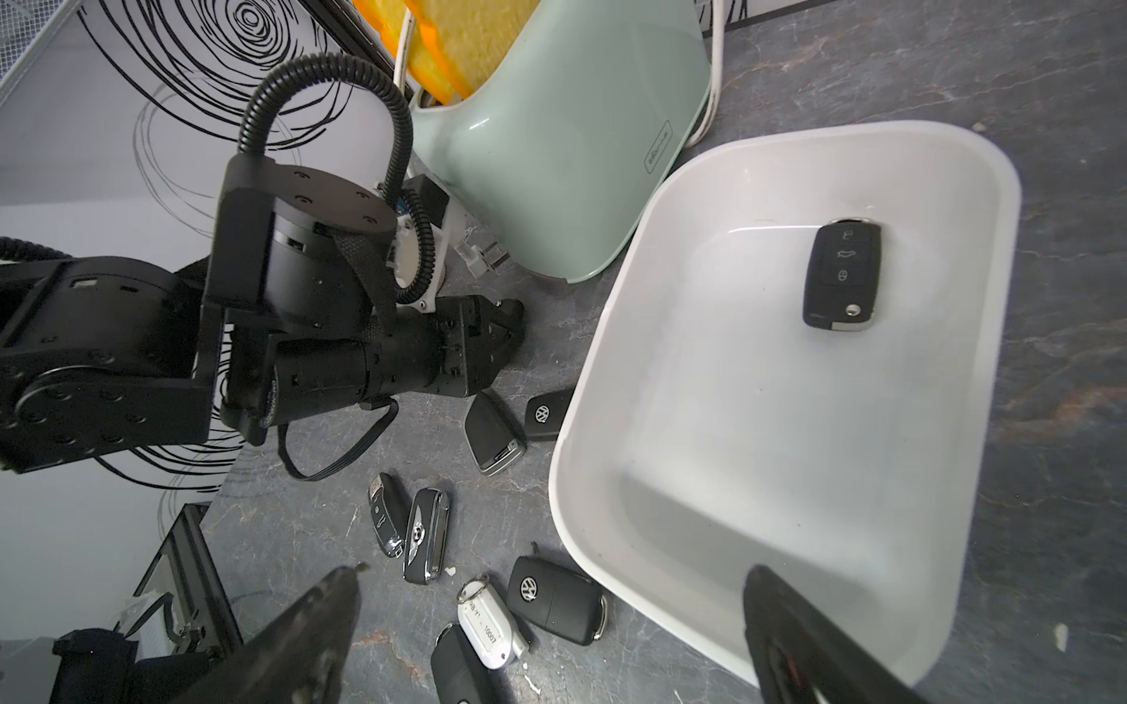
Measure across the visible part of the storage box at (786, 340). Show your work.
True span ≈ 24.6 cm
Edge pixels: (731, 673), (822, 129)
Apparent span = √((822 - 731)² + (673 - 129)²) = 552 px
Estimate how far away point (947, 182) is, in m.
0.182
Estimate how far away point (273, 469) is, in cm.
51.7
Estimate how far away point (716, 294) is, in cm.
27.5
